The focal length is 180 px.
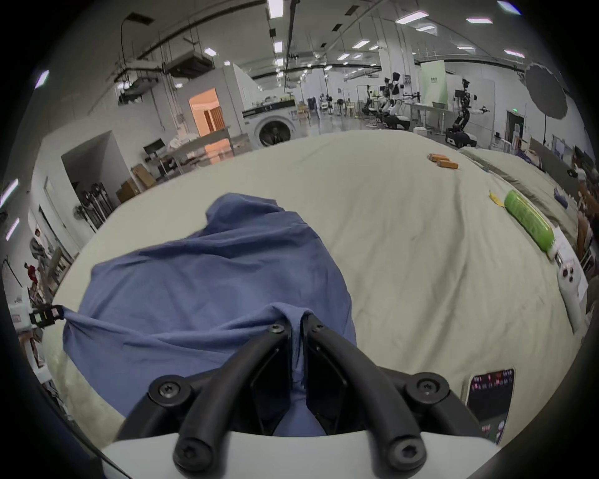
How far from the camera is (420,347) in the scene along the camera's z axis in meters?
0.118

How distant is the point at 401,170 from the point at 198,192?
0.603 metres

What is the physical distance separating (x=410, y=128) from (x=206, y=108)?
22.536 feet

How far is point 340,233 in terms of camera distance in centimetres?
25.0

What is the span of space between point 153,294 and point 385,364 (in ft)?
0.805

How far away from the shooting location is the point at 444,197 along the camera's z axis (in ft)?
0.885

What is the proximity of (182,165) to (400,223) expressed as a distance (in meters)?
6.848

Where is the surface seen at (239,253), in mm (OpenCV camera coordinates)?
(-72, 16, 205)

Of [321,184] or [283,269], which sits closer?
[283,269]

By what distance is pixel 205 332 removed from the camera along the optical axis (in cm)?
11.1

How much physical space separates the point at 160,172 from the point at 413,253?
6.796 metres

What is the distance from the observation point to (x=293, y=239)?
23.7cm

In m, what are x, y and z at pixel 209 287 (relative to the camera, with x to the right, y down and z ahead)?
(-0.086, 0.045, 0.150)

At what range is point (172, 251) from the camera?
0.778ft

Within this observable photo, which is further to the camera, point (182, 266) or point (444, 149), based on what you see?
point (444, 149)

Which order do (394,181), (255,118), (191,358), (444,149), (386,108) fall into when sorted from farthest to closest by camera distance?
1. (386,108)
2. (255,118)
3. (444,149)
4. (394,181)
5. (191,358)

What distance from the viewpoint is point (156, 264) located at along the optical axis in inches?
7.46

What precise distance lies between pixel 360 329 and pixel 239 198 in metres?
0.256

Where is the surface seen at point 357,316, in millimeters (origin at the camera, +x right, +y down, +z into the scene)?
(57, 76, 159)

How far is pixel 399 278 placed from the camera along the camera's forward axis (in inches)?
6.98

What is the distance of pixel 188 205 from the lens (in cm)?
45.0

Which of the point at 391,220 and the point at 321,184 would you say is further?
the point at 321,184

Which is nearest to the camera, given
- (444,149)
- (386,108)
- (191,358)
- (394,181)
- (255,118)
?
(191,358)
